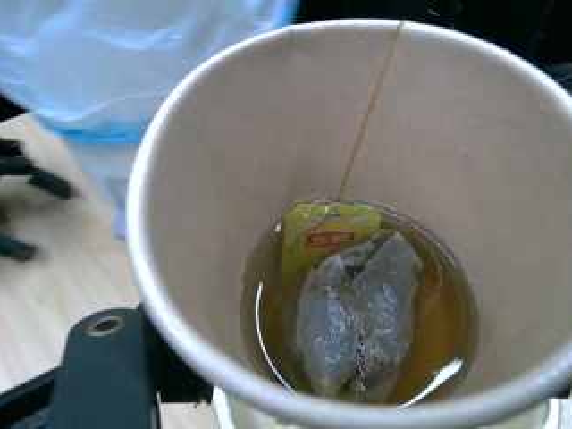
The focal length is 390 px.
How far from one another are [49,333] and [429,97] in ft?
1.158

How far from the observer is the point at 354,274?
11.7 centimetres

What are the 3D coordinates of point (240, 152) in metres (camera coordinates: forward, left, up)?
(0.104, 0.012, 0.016)

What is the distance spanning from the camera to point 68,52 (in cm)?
24.8

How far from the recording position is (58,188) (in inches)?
16.85

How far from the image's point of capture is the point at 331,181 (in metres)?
0.148

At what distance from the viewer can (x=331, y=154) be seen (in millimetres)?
136

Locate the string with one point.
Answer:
[372, 108]

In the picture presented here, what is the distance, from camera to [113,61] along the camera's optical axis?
0.248 meters

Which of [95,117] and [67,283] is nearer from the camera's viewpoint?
[95,117]

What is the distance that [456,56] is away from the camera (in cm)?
8.8

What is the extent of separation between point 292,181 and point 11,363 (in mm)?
308

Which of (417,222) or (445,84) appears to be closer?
(445,84)

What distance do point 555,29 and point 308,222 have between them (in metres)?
2.106

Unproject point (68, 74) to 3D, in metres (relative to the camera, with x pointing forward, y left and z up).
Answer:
(0.261, 0.139, 0.090)

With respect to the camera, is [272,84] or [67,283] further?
[67,283]

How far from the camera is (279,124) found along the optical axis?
11.4 centimetres

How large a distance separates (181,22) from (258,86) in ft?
0.551
